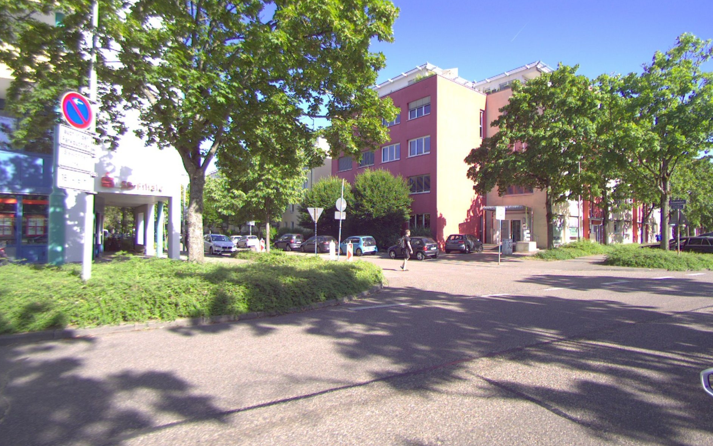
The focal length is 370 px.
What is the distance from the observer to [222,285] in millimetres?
7039

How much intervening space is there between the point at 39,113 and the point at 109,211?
33.8m

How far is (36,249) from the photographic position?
606 inches

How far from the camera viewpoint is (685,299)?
8185mm

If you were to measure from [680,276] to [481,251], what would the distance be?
13439 millimetres

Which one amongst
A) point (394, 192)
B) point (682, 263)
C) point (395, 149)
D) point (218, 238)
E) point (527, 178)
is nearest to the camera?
point (682, 263)

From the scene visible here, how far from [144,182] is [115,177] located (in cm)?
118

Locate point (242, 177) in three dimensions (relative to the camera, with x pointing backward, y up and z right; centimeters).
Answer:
(-2206, 260, -676)

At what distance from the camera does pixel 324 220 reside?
121 ft

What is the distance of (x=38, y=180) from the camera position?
50.6 feet

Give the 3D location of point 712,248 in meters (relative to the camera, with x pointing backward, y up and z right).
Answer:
(-20.10, -1.34, 19.43)

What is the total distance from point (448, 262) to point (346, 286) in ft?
36.3

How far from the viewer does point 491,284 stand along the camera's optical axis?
10887 mm

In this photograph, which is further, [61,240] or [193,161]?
[61,240]

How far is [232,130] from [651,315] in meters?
9.49

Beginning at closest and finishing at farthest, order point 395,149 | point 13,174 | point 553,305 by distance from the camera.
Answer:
point 553,305, point 13,174, point 395,149

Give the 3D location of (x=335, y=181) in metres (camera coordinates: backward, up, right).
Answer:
(-37.89, 4.04, -2.18)

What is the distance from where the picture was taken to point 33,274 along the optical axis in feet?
22.2

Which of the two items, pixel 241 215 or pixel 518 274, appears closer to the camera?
pixel 518 274

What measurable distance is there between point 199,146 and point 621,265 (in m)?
18.1

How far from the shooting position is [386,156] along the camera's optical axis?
37563mm

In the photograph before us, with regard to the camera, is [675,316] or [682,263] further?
[682,263]

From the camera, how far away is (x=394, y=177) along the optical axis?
3289 cm
